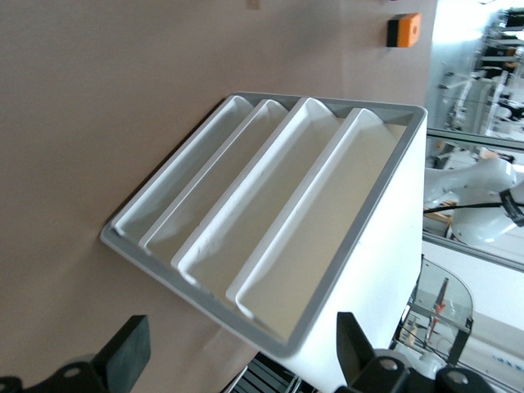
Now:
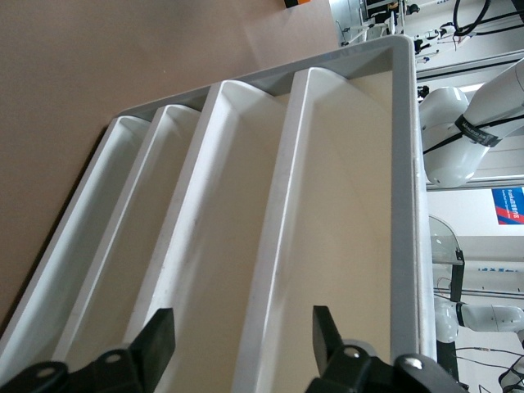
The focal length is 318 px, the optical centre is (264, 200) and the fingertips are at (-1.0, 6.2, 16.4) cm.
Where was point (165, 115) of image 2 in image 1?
[265, 106]
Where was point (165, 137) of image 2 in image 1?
[260, 119]
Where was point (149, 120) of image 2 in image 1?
[253, 105]
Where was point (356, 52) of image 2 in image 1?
[393, 109]
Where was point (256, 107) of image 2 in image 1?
[323, 120]
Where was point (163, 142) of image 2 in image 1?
[257, 122]
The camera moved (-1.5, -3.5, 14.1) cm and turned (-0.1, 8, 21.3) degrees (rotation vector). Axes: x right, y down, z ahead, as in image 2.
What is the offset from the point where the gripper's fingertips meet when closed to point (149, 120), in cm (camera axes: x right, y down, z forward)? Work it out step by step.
In image 1: (253, 105)
Lens distortion: small
With the camera's turn undone = (253, 105) rotated by (0.1, -8, -21.3) degrees = (174, 121)
Disparity in x = 174 - 149 = 25 px
Pixels from centre = 174 - 264 = -90 px
Depth = (focal length * move right - pixels from centre * move ahead) / disparity = (318 * (-1.5) - (-90) * 14.1) / 25 = (-477 - (-1269)) / 25 = 792 / 25 = 31.7 cm
Right of the camera = (x - centre x) * depth / focal length = (149 - 264) * 31.7 / 318 = -11.5 cm
Down from the camera = (y - centre y) * depth / focal length = (120 - 200) * 31.7 / 318 = -8.0 cm
Offset = (right, down, depth) - fingertips = (-11.5, -8.0, 31.7) - (-1.0, 6.2, 16.4) = (-10.5, -14.2, 15.3) cm
Between the fingers? no
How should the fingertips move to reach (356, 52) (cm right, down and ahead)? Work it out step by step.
In image 1: (393, 109)
Lens distortion: small
With the camera's turn undone = (393, 109) rotated by (0.1, -8, -21.3) degrees = (305, 81)
Disparity in x = 305 - 356 = -51 px
Pixels from centre = 305 - 264 = 41 px
Depth = (focal length * move right - pixels from centre * move ahead) / disparity = (318 * (-1.5) - 41 * 14.1) / (-51) = (-477 - 578.1) / (-51) = -1055.1 / (-51) = 20.7 cm
Right of the camera = (x - centre x) * depth / focal length = (356 - 264) * 20.7 / 318 = 6.0 cm
Down from the camera = (y - centre y) * depth / focal length = (52 - 200) * 20.7 / 318 = -9.6 cm
Offset = (right, down, depth) - fingertips = (6.0, -9.6, 20.7) - (-1.0, 6.2, 16.4) = (7.0, -15.8, 4.3) cm
Between the fingers? no
